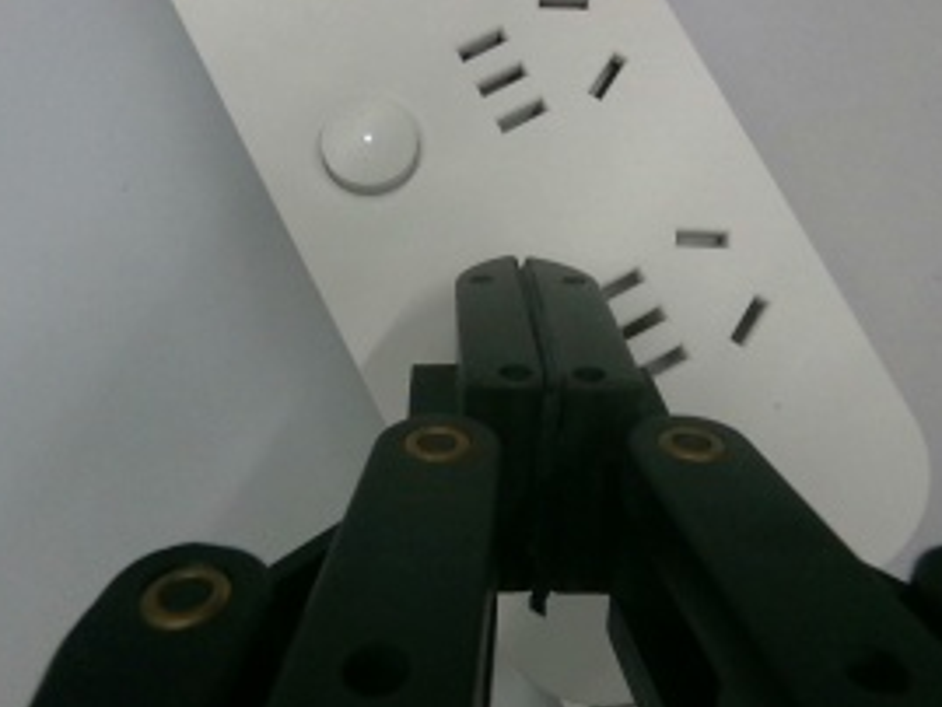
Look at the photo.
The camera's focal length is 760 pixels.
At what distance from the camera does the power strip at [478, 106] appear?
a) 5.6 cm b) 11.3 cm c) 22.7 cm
b
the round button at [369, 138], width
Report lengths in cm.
1.4 cm.
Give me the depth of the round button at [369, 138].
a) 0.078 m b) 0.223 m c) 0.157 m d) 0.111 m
d
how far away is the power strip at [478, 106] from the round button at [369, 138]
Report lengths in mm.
17 mm.
